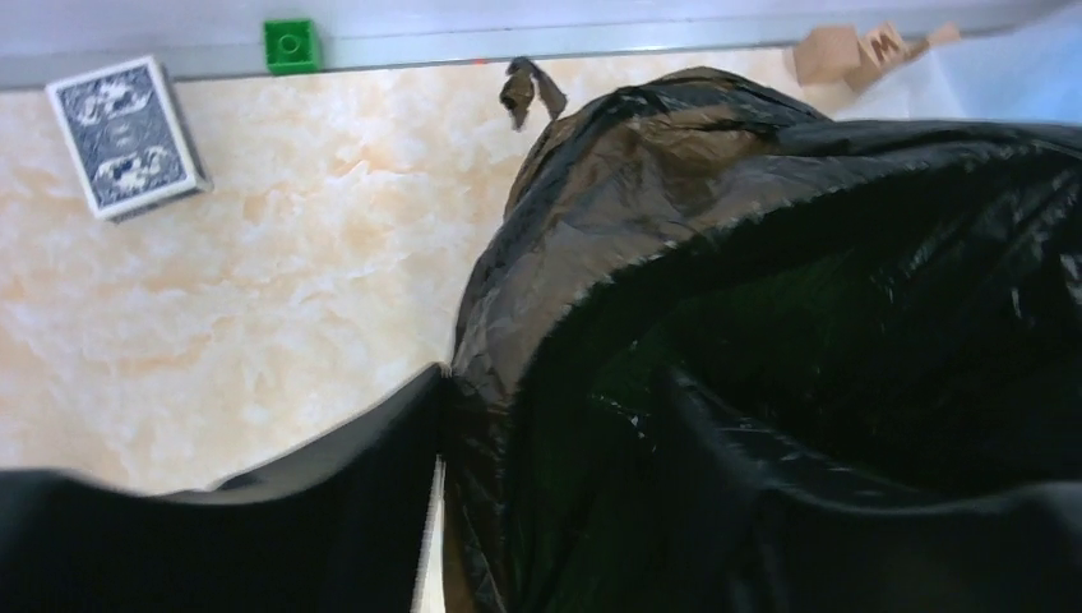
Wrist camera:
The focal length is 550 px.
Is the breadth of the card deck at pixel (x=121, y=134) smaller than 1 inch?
no
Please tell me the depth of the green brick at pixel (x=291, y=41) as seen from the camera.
37.2 centimetres
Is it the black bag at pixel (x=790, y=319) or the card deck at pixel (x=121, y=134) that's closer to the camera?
the black bag
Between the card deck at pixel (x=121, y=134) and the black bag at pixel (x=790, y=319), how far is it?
40.0 centimetres
